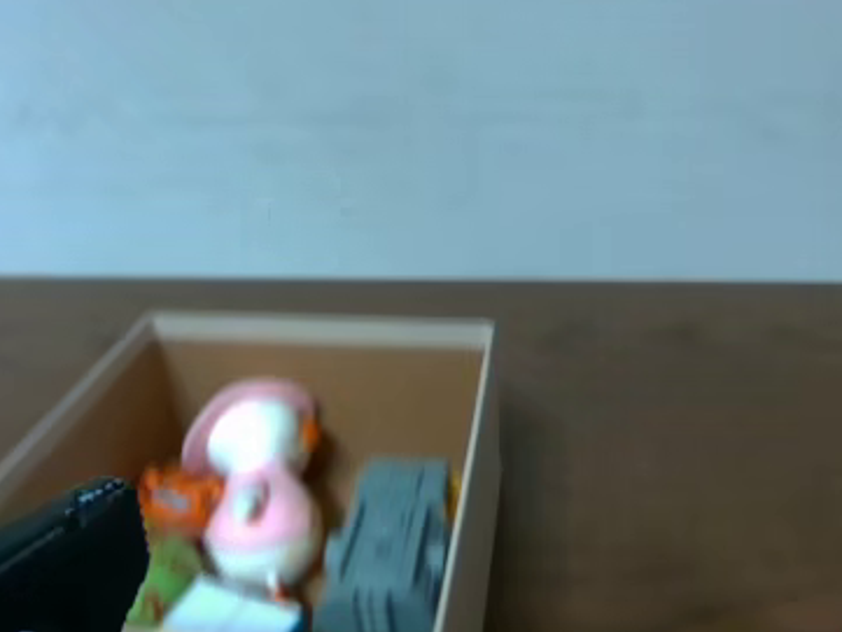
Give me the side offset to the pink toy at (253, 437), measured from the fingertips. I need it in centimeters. 12.0 cm left
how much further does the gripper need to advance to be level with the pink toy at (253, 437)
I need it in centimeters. 23.3 cm
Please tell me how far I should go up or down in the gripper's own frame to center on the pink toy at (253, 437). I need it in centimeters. 15.8 cm down
